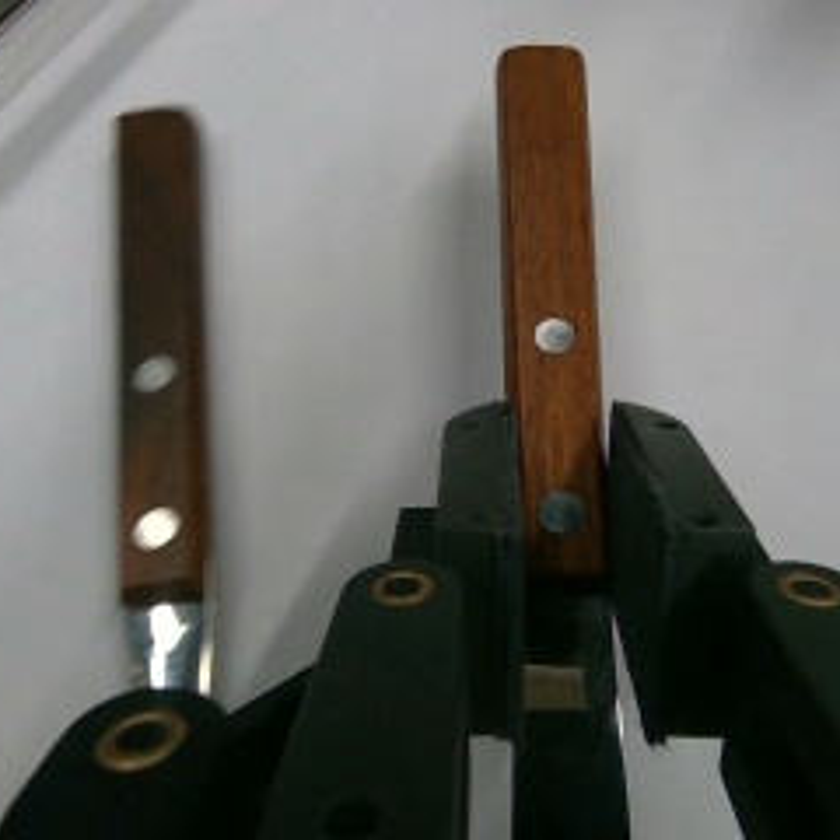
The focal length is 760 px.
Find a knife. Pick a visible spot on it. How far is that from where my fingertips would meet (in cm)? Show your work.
Where the fingertips would meet: pixel (562, 463), depth ≈ 11.2 cm
Knife: pixel (547, 295), depth ≈ 9.9 cm
Forward = object depth - fingertip depth = 9.9 - 11.2 = -1.3 cm
Right of the fingertips ≈ -0.3 cm
Down from the fingertips ≈ -2.3 cm
Straight-line distance = √(forward² + right² + down²) = √((-1.3)² + (-0.3)² + (-2.3)²) = 2.7 cm
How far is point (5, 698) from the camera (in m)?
0.112
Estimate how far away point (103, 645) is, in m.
0.116
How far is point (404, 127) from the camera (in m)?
0.163
